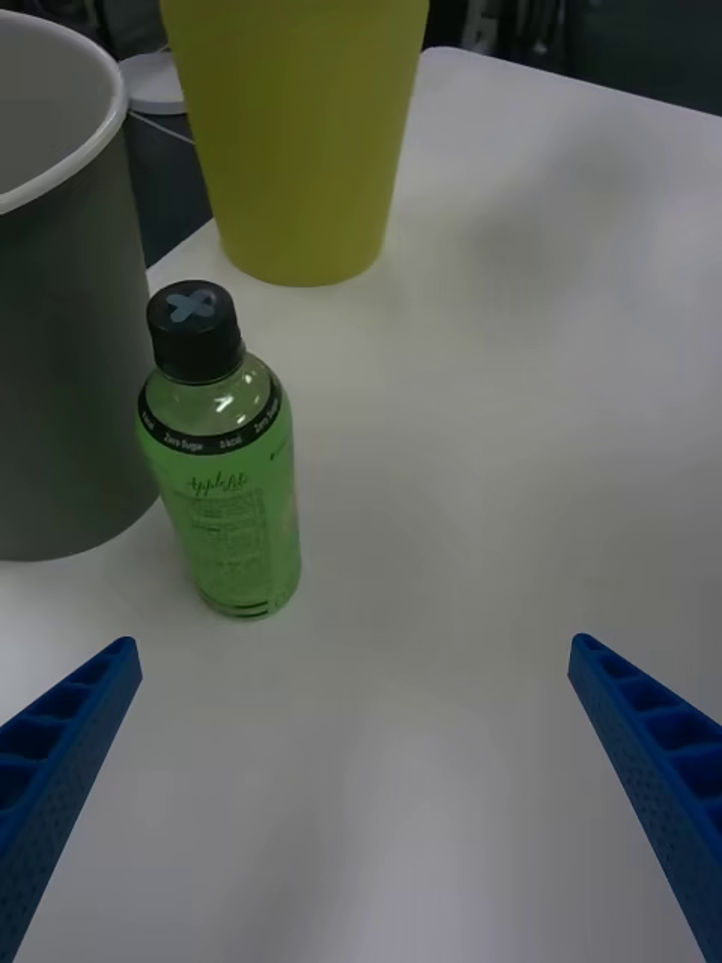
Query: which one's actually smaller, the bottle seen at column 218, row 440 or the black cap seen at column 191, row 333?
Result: black cap
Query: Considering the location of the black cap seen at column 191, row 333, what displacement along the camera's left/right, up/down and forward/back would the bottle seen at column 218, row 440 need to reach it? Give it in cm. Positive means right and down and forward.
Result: (-0.3, -3.3, -2.7)
